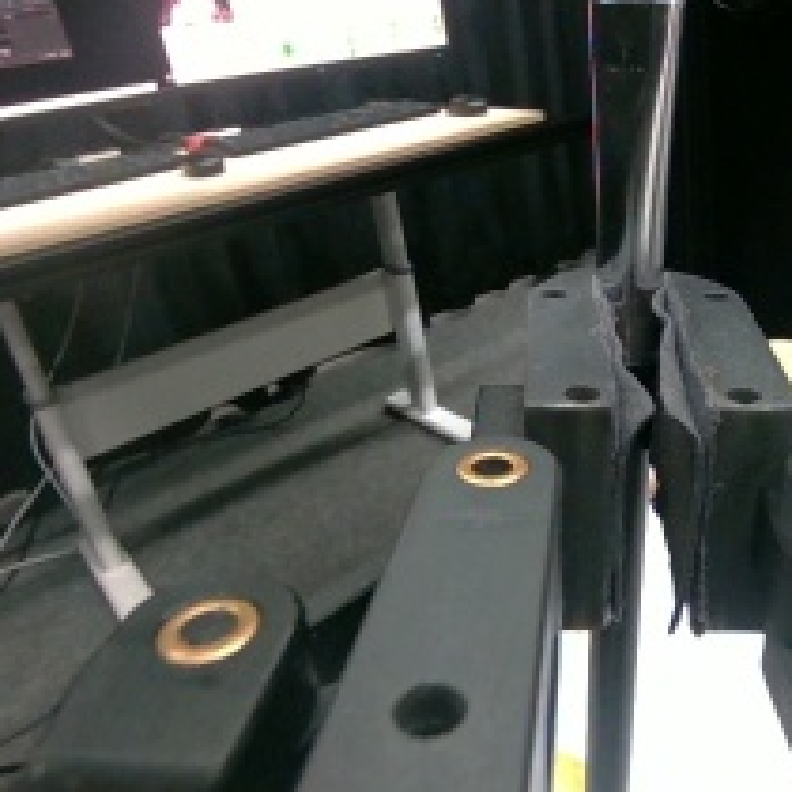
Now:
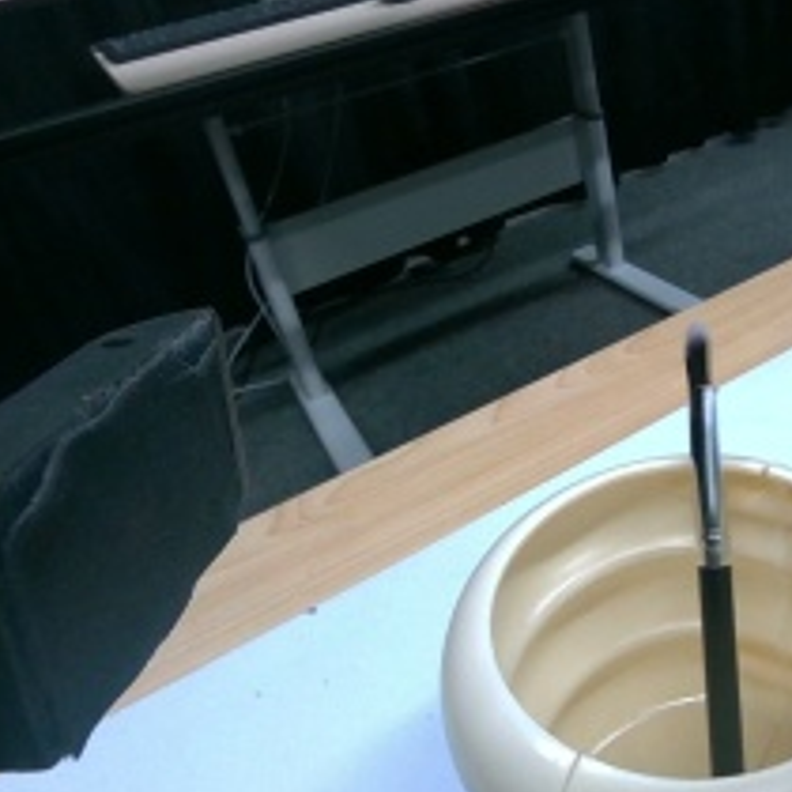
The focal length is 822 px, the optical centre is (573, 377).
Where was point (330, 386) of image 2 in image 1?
[127, 554]
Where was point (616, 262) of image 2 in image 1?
[430, 406]
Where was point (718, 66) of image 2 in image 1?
[519, 216]
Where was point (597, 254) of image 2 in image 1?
[411, 399]
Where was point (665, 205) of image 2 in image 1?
[475, 347]
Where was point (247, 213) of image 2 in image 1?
[33, 377]
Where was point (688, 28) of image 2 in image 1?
[489, 182]
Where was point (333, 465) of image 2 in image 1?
hidden
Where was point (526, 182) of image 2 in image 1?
[337, 333]
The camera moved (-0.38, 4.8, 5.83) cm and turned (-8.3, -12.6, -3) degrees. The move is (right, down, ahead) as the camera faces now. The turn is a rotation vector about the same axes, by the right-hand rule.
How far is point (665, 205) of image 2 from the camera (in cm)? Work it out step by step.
Match in image 1: (475, 347)
Lens distortion: small
With the camera's turn undone = (475, 347) rotated by (8.3, 12.6, 3) degrees = (662, 226)
Parallax in y = 226 - 205 = 21 px
Pixels from centre = 226 - 377 = -151 px
Depth = (focal length × move down - pixels from centre × move ahead) / parallax = (822 × 4.8 - (-151) × 5.83) / 21 = (3945.6 - (-880.33)) / 21 = 4825.93 / 21 = 229.8 cm
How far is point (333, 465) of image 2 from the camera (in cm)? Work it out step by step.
Match in image 1: hidden, so can't triangulate
Depth ≈ 156.1 cm
